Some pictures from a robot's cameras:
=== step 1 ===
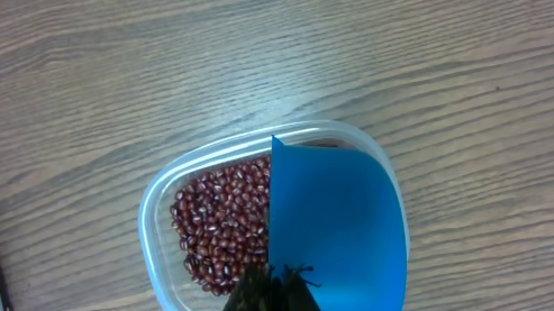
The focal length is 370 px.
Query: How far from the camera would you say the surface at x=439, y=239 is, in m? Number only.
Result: 0.288
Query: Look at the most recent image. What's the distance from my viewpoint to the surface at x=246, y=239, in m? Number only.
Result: 0.250
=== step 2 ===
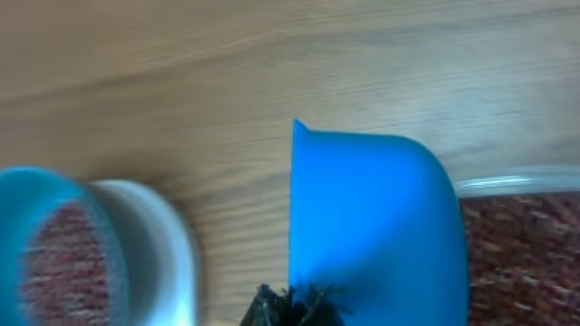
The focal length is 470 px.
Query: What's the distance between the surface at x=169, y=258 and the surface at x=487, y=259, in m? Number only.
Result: 0.226
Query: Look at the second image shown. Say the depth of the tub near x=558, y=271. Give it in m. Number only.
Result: 0.272
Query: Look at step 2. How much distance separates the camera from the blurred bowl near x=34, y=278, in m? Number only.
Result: 0.379
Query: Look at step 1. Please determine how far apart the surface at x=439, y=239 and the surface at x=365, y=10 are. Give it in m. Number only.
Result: 0.193
